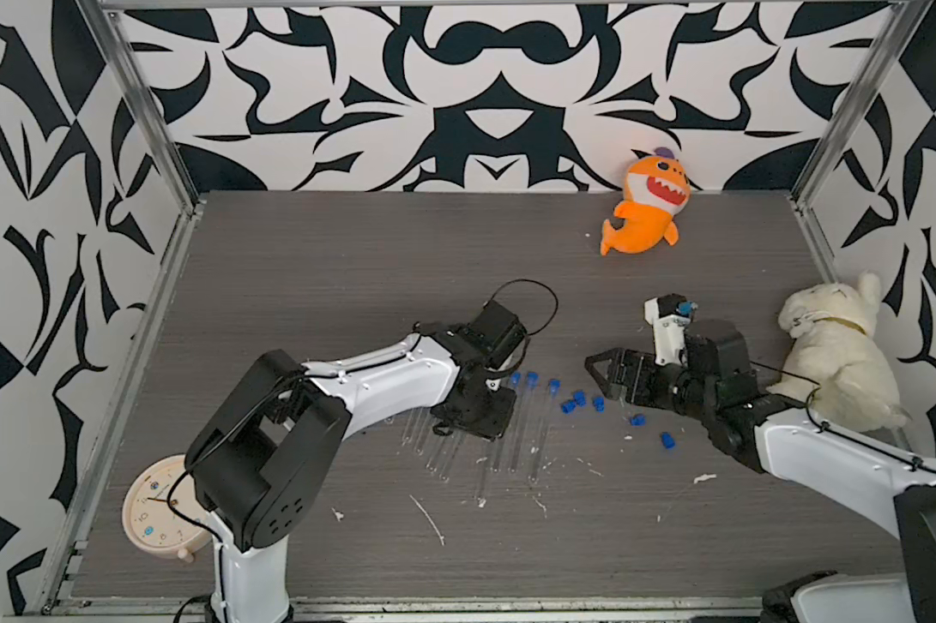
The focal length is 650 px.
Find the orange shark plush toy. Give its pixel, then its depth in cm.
(655, 188), 114.2 cm
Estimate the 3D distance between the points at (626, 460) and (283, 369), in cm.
57.3
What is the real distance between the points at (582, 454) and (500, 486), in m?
0.125
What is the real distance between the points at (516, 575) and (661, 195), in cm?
66.6
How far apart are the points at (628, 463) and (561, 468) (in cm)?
9.5
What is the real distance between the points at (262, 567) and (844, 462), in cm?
50.6
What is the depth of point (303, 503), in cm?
51.0
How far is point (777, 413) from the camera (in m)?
0.652
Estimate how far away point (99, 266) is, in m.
1.002
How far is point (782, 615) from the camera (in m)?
0.669
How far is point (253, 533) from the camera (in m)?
0.480
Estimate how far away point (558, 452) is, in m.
0.916
